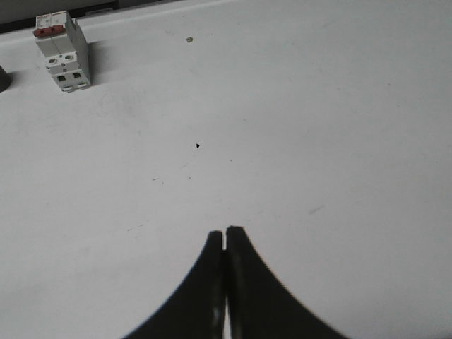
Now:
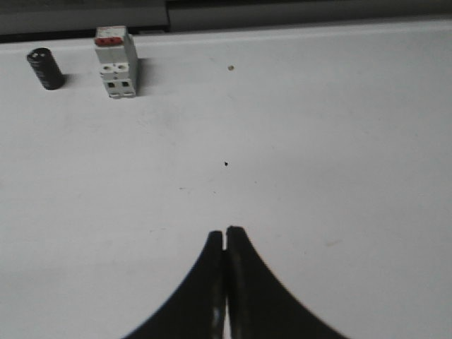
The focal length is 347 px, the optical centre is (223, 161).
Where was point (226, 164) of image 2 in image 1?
[198, 145]
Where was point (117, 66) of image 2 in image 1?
[64, 57]
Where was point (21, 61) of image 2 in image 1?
out of view
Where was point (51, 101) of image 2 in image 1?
[1, 105]
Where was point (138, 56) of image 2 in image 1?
[88, 41]
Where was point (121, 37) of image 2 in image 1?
[63, 24]
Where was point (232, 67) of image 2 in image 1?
[191, 38]
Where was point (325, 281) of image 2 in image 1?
[314, 251]
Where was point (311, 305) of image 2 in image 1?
[302, 278]
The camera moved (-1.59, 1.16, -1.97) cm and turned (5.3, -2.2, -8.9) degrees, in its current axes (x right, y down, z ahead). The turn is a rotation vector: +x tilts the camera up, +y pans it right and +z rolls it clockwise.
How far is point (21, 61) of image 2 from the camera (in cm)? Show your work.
Same point in image 1: out of view, so can't triangulate
Depth ~ 51.2 cm
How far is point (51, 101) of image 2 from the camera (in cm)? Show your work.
Same point in image 1: (1, 105)
Lens distortion: small
Corrected for the turn = (1, 105) rotated by (-5.3, 2.2, 8.9) degrees = (31, 107)
Parallax in x = 31 - 51 = -20 px
Pixels from centre = 31 - 223 = -192 px
Depth = (focal length * move right - pixels from centre * move ahead) / parallax = (347 * (-1.59) - (-192) * (-1.97)) / (-20) = (-551.73 - 378.24) / (-20) = -929.97 / (-20) = 46.5 cm
